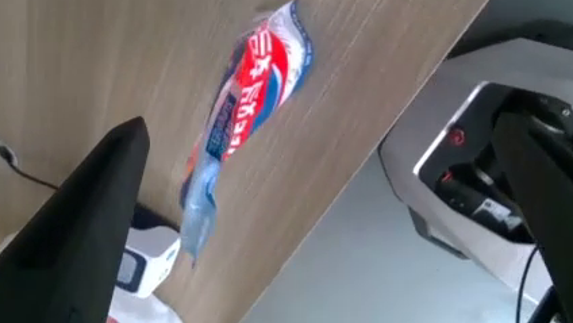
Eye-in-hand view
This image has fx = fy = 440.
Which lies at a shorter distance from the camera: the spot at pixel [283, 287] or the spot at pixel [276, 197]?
the spot at pixel [276, 197]
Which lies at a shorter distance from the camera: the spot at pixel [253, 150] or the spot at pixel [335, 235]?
the spot at pixel [253, 150]
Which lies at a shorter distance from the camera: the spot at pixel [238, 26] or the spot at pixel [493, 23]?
the spot at pixel [238, 26]
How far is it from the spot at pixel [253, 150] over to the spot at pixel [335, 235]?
about 106.6 centimetres
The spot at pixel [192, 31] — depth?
about 37.5 centimetres
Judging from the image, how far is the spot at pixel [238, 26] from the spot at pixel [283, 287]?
about 142.5 centimetres
